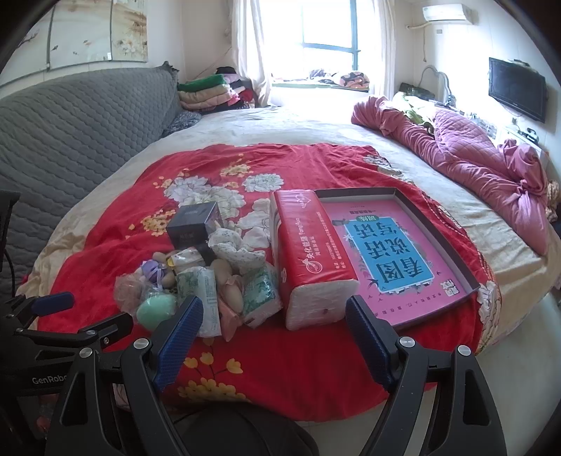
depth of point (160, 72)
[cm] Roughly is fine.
~119 cm
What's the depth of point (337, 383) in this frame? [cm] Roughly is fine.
~20 cm
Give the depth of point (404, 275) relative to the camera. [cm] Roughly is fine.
~29 cm
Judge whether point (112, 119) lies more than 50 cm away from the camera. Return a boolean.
true
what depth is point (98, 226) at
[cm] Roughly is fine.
~41 cm
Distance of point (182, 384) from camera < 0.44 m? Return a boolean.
true
